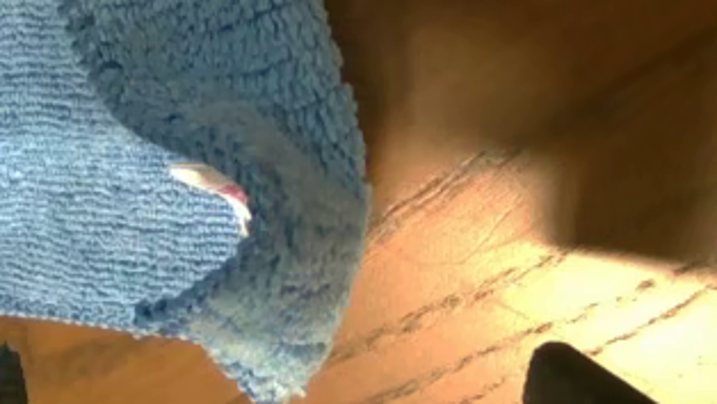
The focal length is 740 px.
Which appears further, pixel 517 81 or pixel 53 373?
pixel 53 373

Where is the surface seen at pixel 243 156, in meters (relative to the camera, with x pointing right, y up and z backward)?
(-0.016, 0.006, -0.101)

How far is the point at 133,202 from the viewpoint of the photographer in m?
0.13

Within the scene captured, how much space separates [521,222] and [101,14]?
0.242 feet

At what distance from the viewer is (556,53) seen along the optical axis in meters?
0.11

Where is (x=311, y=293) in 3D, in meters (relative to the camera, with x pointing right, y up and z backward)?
(-0.007, -0.013, -0.109)

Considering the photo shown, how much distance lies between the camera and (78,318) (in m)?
0.14

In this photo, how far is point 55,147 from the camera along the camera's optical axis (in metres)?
0.13

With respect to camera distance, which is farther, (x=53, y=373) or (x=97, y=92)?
(x=53, y=373)

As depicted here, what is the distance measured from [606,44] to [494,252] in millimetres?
36

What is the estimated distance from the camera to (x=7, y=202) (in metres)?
0.14

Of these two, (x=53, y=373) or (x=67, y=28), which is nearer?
(x=67, y=28)

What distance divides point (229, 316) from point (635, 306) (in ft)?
0.20

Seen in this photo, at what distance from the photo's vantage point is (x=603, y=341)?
0.12 metres

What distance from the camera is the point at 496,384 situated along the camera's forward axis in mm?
130

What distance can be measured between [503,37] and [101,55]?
0.205ft

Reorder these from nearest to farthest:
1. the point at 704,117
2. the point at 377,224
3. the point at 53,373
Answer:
the point at 704,117 < the point at 377,224 < the point at 53,373

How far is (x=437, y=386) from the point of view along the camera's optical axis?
13.4cm

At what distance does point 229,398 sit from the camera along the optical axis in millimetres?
149

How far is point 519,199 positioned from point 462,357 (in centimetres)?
3.1

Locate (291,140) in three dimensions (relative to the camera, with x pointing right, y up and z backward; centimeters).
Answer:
(-1.0, 0.9, -10.4)

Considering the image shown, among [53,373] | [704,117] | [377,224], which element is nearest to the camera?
[704,117]

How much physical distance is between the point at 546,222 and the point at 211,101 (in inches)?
2.11
